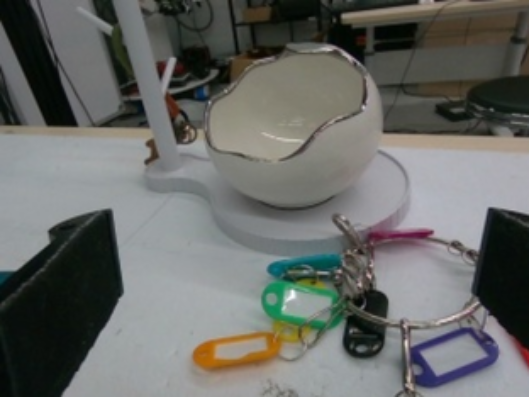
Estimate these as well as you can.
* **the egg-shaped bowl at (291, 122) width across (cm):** 12.5
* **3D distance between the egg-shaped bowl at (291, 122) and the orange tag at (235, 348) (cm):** 20.2
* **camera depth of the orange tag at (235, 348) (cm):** 20.6
